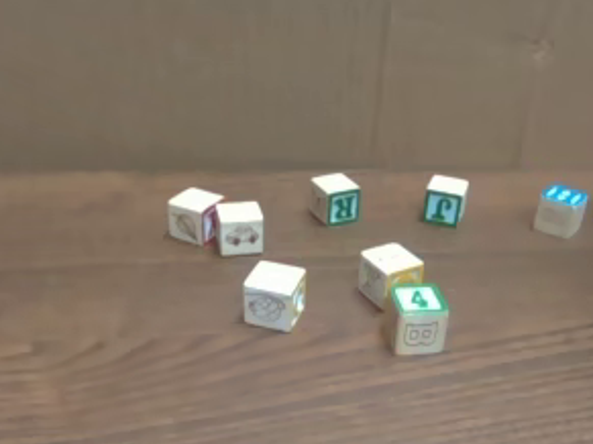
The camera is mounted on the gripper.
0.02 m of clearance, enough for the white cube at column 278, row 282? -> No
